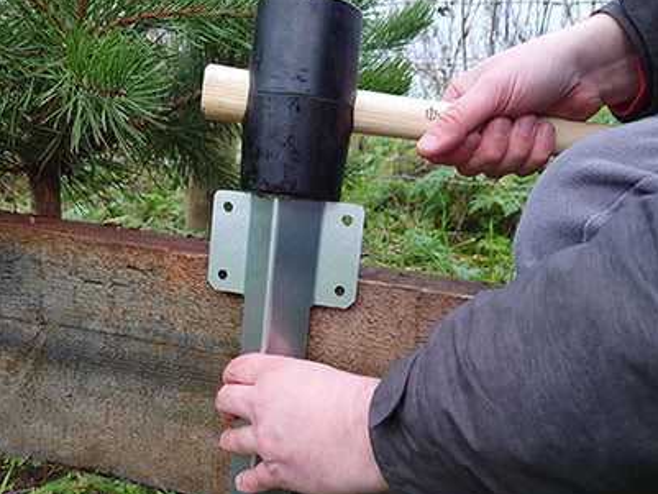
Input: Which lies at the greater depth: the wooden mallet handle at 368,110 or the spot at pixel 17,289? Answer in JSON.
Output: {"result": "spot at pixel 17,289"}
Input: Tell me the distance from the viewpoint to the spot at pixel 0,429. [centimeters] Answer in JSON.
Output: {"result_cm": 75.6}
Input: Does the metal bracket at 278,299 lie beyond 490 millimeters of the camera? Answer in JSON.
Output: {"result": true}
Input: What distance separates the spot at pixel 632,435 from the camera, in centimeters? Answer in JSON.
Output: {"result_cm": 44.6}
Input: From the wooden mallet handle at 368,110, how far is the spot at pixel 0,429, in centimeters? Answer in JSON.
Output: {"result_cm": 43.3}
